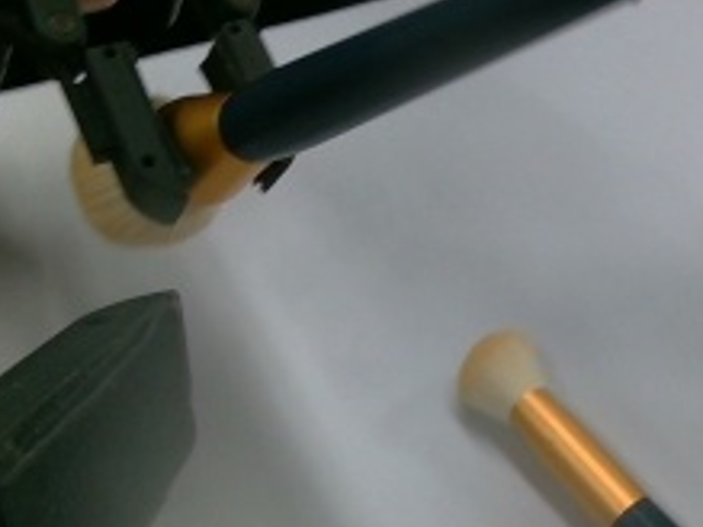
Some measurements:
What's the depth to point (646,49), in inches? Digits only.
16.5
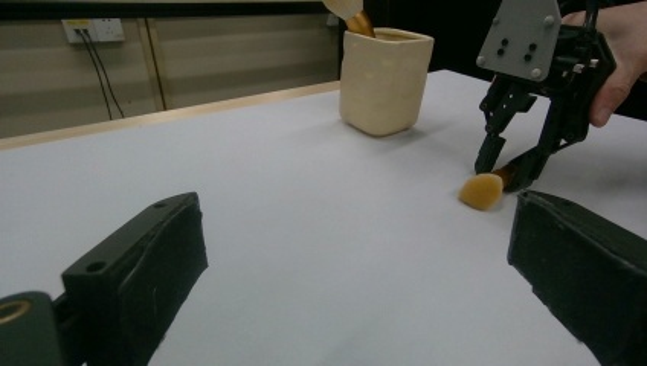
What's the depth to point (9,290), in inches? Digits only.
7.5
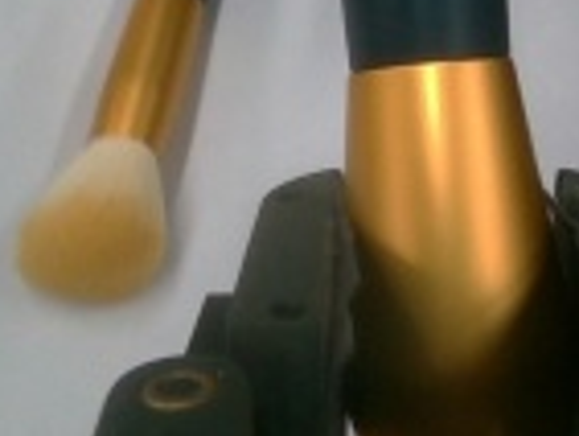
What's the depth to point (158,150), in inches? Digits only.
7.9
